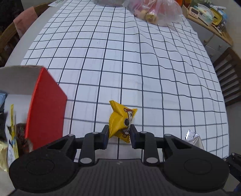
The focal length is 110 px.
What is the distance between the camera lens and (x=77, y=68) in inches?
9.58

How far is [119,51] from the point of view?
275 mm

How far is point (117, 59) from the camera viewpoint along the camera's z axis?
0.265m

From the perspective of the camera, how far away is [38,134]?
110 mm

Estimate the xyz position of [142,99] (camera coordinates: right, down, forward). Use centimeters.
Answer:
(5.0, -0.2, 23.5)

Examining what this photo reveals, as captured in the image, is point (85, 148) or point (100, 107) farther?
point (100, 107)

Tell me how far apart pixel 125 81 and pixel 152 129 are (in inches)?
4.63

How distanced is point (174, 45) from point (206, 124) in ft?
0.889

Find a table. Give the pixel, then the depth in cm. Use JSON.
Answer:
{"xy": [135, 60], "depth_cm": 27.0}

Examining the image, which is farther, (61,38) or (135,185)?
(61,38)

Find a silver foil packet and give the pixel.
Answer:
(192, 138)

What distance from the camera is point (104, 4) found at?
0.369 meters

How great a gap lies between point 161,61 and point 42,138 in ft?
1.030

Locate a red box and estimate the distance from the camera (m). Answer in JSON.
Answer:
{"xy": [46, 108], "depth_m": 0.132}

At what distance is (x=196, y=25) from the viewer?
464 millimetres

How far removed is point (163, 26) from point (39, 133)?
19.70 inches

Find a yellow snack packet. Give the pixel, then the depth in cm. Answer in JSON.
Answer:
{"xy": [120, 119], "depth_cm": 13.3}

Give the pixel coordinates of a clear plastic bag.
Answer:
[153,12]

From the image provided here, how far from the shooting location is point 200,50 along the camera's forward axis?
1.126ft

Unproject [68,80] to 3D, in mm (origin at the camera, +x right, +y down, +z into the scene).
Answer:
(-115, -44, 231)

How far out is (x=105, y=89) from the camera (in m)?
0.233

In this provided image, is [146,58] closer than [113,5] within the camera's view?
Yes
